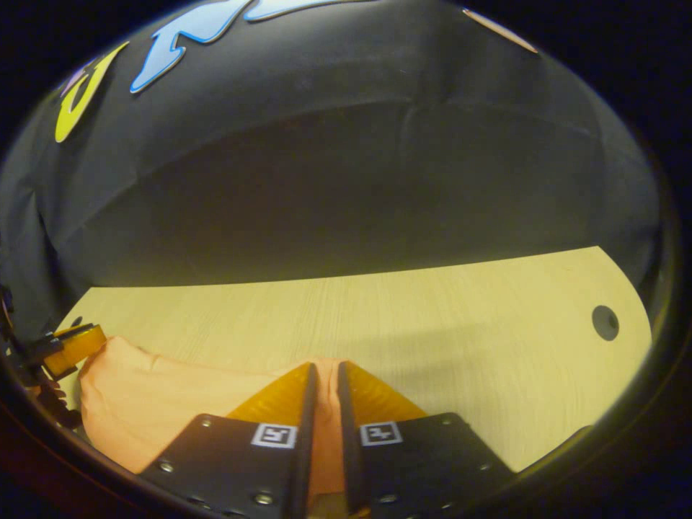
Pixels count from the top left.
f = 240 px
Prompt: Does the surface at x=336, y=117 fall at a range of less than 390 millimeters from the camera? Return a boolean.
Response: True

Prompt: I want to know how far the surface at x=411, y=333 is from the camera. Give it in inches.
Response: 7

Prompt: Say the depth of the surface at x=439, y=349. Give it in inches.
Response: 6

